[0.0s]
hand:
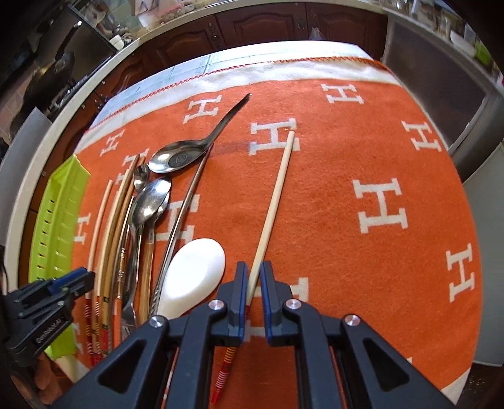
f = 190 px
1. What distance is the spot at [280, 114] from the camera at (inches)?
7.0 inches
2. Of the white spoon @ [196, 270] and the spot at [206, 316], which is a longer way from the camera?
The white spoon @ [196, 270]
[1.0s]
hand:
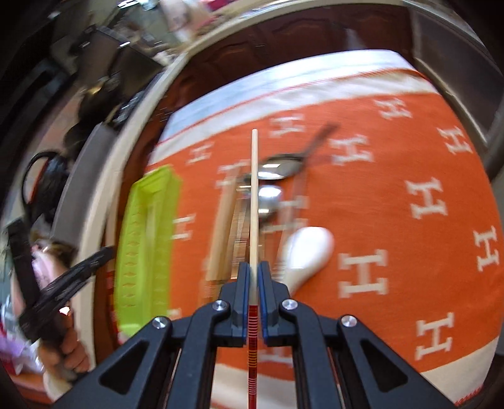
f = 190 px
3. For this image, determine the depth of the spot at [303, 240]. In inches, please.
7.6 inches
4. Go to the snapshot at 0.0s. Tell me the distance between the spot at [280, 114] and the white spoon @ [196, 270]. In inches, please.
6.6 inches
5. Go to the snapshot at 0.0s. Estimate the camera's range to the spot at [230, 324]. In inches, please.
2.7 inches
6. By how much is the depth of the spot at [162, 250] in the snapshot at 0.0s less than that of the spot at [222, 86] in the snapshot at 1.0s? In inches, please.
27.1 inches
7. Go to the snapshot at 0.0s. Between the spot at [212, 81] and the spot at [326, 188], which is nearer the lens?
The spot at [326, 188]
